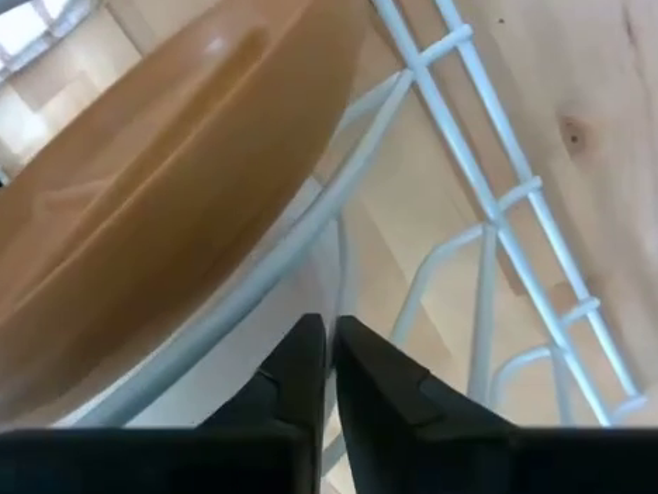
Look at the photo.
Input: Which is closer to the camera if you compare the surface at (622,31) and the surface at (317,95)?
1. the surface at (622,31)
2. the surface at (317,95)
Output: 2
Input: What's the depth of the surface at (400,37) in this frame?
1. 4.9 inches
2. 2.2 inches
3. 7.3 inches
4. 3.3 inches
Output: 3
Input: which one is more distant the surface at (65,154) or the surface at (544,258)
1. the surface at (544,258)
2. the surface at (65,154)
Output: 1
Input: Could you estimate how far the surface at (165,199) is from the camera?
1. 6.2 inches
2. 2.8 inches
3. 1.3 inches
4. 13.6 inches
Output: 2
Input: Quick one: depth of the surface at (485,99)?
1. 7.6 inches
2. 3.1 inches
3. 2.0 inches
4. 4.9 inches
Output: 1
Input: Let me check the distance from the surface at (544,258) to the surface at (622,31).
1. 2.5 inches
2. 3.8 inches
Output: 2
